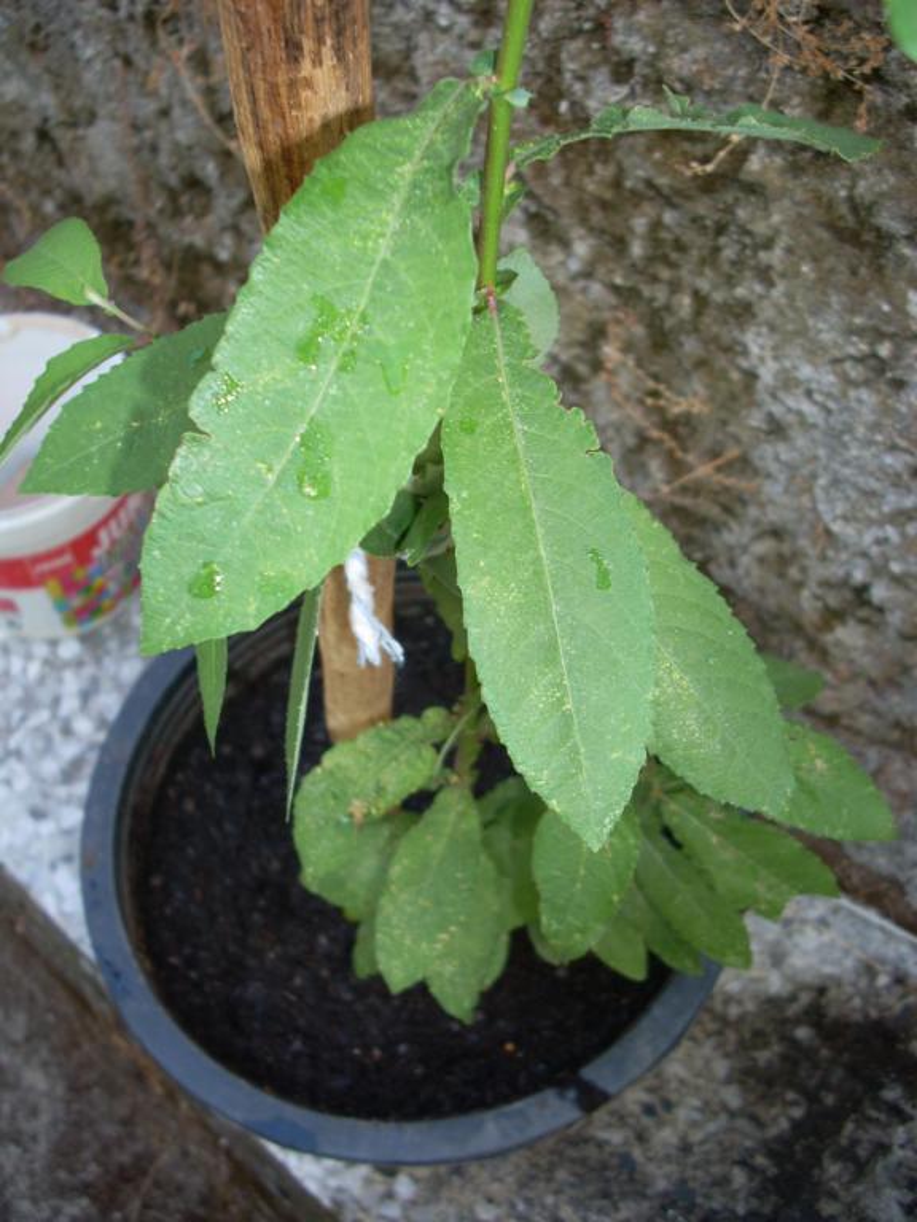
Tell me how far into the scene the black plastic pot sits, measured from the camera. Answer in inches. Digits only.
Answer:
34
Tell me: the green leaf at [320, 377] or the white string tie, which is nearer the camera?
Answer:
green leaf
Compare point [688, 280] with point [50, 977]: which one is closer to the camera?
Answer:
point [688, 280]
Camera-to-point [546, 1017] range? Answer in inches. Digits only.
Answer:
37
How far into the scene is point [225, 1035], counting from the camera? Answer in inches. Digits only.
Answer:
36
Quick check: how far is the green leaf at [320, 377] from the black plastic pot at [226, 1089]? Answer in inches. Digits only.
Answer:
17
